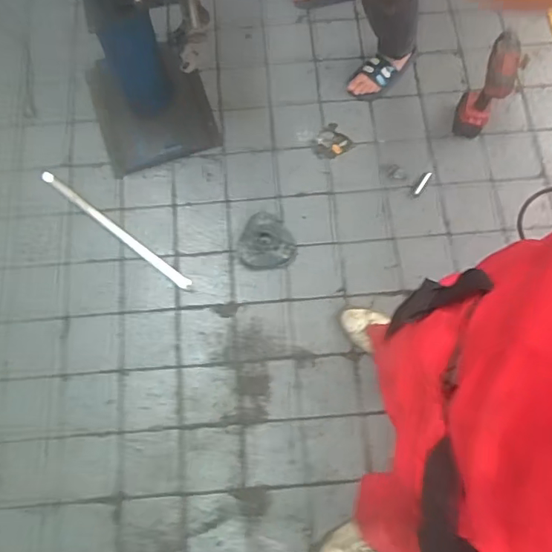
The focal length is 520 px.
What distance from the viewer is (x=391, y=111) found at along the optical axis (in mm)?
1559

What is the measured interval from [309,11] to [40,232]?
3.641 feet

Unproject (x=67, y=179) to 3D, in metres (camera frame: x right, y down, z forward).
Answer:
(-0.623, -0.290, 1.516)

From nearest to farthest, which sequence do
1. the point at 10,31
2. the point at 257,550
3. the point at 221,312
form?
the point at 257,550
the point at 221,312
the point at 10,31

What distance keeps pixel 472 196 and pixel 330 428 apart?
2.518ft

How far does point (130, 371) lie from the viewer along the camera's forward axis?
1.378 m

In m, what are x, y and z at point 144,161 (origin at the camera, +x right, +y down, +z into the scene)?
(-0.386, -0.336, 1.487)

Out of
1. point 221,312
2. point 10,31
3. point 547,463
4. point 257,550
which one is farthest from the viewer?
point 10,31

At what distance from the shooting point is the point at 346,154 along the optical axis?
1526 mm

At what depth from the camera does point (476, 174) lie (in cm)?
150.9

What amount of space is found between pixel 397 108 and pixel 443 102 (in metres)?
0.142

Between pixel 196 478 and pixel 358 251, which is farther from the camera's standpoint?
pixel 358 251

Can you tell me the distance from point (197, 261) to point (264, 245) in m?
0.194

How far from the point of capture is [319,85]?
61.23 inches

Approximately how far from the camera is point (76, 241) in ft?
4.826

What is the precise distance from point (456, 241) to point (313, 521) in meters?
0.823

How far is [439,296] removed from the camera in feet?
1.753

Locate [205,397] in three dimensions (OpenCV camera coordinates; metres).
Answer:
(-0.184, 0.312, 1.355)

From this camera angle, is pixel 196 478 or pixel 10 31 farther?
pixel 10 31

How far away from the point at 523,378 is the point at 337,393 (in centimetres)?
107.5

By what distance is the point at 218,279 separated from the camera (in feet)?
4.706

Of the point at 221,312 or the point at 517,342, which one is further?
the point at 221,312

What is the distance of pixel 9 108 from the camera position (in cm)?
159.8
